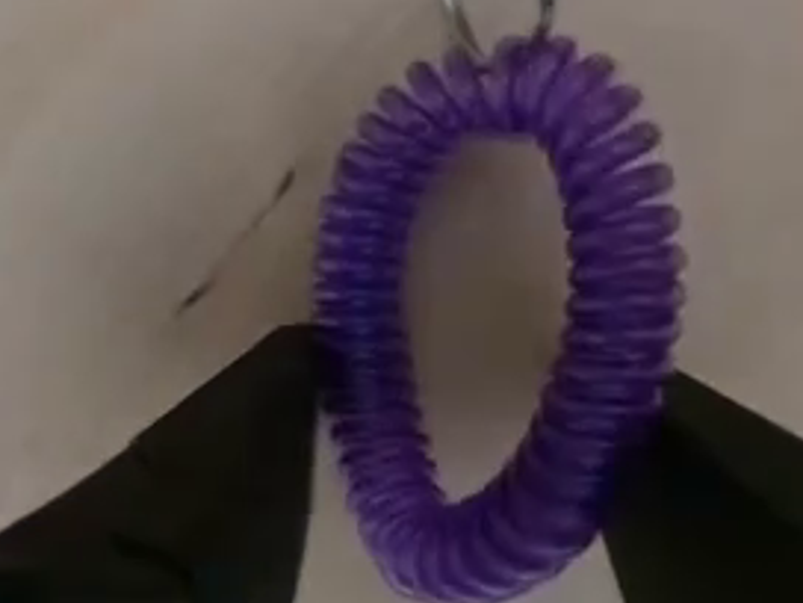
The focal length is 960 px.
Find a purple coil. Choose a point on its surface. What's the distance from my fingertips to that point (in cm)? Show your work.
Where the fingertips would meet: at (439, 371), depth ≈ 11.0 cm
Purple coil: at (464, 551), depth ≈ 8.7 cm
Forward = object depth - fingertip depth = 8.7 - 11.0 = -2.3 cm
Right of the fingertips ≈ 0.0 cm
Down from the fingertips ≈ 1.3 cm
Total distance = √(forward² + right² + down²) = √((-2.3)² + 0.0² + 1.3²) = 2.6 cm
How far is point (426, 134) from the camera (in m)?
0.088
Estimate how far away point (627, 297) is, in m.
0.081
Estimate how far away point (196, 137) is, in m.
0.088
